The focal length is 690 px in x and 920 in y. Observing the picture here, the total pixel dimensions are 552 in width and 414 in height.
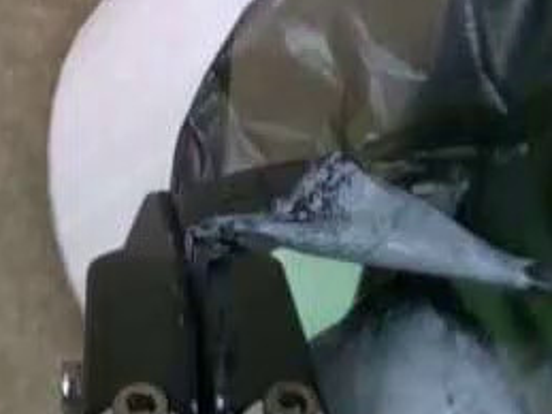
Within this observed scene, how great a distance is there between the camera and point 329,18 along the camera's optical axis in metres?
0.15

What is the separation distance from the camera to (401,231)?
14.1 centimetres

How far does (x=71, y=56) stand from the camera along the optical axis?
1.178ft

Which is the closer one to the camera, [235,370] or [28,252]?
[235,370]

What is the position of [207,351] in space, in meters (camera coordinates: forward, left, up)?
(0.105, 0.010, -0.017)

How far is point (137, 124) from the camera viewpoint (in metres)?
0.30

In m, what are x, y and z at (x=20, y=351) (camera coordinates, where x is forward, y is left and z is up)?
(0.327, 0.127, -0.054)

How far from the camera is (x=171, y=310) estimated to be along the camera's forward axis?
108mm

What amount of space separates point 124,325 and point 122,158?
20.9cm

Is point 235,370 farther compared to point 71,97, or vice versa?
point 71,97

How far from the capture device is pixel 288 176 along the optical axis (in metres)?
0.14

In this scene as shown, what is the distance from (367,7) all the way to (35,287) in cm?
24.7

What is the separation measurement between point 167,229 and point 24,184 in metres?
0.25

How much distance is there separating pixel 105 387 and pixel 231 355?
0.75 inches

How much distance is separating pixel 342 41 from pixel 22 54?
0.878 feet

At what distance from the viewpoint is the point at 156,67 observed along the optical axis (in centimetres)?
28.5

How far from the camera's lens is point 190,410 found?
3.81 inches

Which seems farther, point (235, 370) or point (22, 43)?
point (22, 43)

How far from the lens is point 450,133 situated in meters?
0.15

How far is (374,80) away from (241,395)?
0.07 meters

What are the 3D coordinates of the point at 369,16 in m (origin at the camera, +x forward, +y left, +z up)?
(0.148, -0.018, 0.029)
